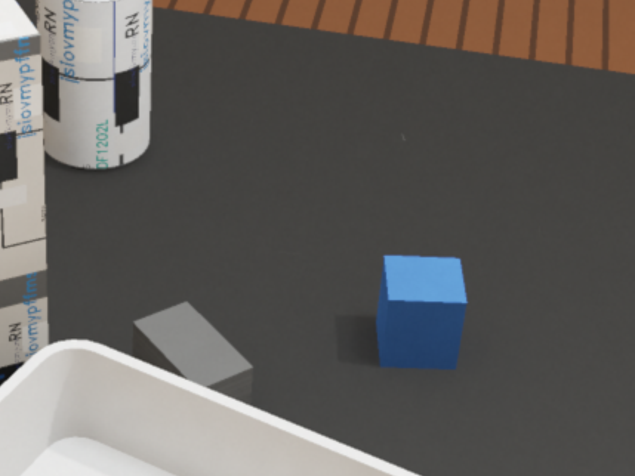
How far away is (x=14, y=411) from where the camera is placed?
0.784 metres

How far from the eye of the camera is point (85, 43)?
3.171ft

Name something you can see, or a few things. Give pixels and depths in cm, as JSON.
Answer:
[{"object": "can", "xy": [95, 55], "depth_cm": 97.1}]

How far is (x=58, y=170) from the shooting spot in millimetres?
1021

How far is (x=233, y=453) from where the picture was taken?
79.2 cm

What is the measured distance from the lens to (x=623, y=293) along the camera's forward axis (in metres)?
0.966

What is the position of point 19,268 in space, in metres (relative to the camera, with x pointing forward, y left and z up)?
(0.827, 0.144, -0.015)

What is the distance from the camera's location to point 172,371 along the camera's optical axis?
831mm

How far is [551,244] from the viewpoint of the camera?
3.276 ft

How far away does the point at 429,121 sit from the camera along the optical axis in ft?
3.597
